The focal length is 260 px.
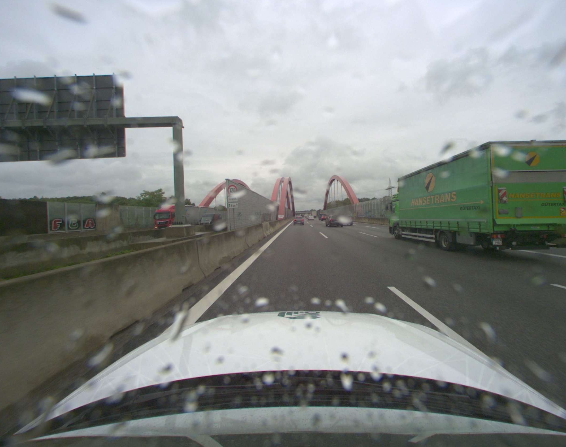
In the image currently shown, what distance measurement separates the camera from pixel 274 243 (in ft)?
48.4

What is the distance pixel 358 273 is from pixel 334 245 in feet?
20.9

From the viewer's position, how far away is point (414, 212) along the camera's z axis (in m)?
13.3

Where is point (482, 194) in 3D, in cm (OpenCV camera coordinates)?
(655, -93, 808)

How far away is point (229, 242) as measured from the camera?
9.69m

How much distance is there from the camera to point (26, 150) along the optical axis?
53.2 feet

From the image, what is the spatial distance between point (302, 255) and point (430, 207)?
6.36 m

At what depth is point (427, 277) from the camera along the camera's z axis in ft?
19.7

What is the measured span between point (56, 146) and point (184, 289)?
1674 cm

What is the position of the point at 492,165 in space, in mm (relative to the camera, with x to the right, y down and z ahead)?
(6519, -1761, 7626)

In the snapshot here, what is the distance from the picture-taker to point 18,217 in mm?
24650

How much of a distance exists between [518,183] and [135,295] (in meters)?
9.49

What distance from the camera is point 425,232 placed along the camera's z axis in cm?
1314

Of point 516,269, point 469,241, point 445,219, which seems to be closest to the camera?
point 516,269

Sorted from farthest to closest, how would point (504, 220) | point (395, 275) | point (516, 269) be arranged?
1. point (504, 220)
2. point (516, 269)
3. point (395, 275)

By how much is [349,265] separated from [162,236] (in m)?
12.1

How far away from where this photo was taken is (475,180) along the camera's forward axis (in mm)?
8491

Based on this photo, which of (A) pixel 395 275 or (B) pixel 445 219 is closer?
(A) pixel 395 275

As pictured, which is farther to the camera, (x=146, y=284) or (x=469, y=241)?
(x=469, y=241)

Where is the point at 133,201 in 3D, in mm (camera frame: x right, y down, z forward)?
(-30597, -4507, 54275)

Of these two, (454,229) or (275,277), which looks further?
(454,229)

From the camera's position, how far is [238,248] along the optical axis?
35.4 ft

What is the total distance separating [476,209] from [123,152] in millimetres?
18312
